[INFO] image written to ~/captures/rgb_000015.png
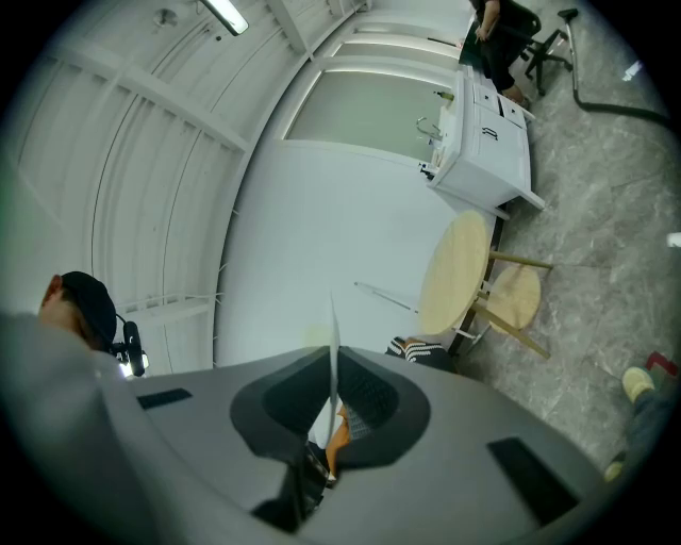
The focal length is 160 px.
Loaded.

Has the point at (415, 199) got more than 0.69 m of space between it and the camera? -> yes
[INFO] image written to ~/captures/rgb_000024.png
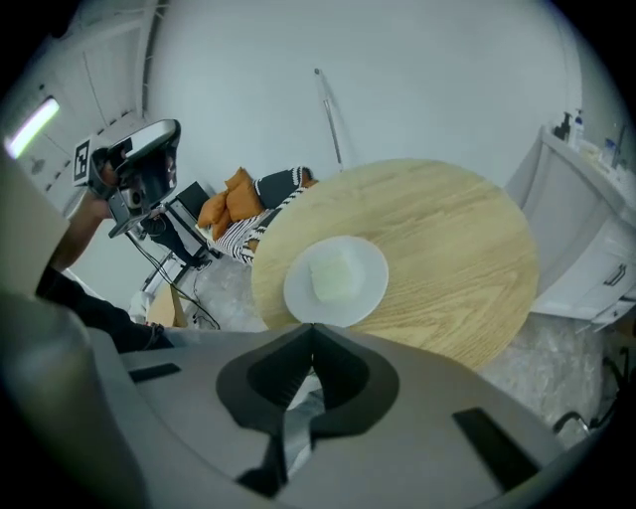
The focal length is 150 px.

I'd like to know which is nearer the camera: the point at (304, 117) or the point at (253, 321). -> The point at (304, 117) is nearer.
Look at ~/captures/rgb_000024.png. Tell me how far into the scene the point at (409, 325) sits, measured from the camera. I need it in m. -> Looks like 0.14 m.
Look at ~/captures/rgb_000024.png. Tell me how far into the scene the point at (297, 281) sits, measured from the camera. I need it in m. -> That's 0.24 m.
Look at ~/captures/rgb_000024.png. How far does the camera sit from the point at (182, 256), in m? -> About 1.73 m from the camera.
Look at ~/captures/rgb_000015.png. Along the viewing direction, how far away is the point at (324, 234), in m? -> The point at (324, 234) sits about 1.45 m away.
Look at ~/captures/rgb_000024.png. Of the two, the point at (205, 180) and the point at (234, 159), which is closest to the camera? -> The point at (234, 159) sits closer.
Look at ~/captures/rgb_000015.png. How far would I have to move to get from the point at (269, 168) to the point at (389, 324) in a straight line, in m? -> About 2.04 m apart.
